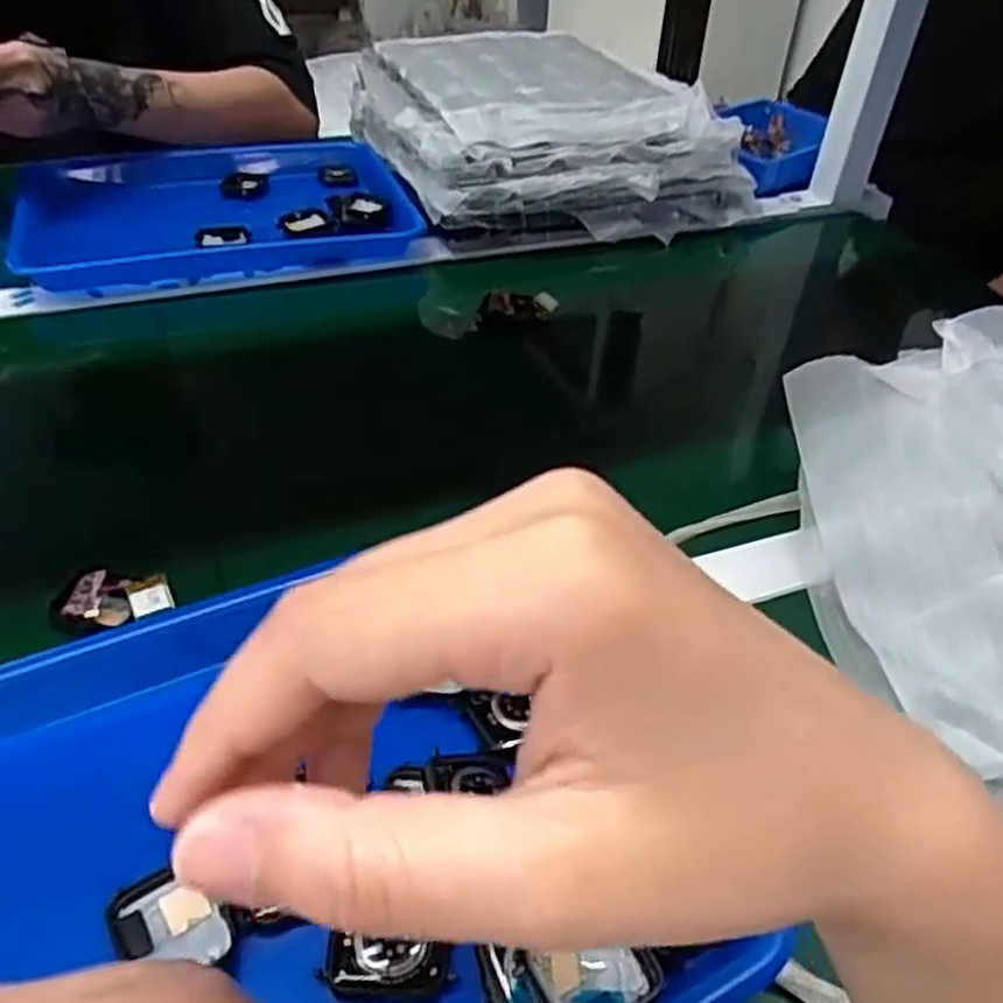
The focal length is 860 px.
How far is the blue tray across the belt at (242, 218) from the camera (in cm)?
78.4
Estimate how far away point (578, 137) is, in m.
0.81
